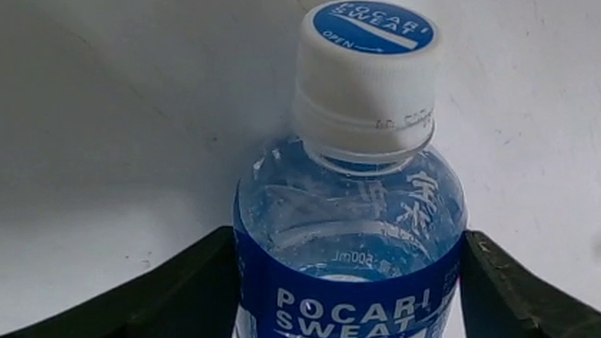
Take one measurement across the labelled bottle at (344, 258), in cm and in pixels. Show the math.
Physical span ≈ 5.2 cm
Edge pixels: (239, 258), (458, 258)
Apparent span = 458 − 239 = 219 px
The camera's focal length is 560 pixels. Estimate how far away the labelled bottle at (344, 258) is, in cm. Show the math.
Depth = focal length × physical span / apparent span = 560 × 5.2 / 219 = 13.3 cm
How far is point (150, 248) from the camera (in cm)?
17.4
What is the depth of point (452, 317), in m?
0.297
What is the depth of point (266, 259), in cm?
12.2
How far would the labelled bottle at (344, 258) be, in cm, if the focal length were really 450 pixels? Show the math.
Depth = focal length × physical span / apparent span = 450 × 5.2 / 219 = 10.7 cm
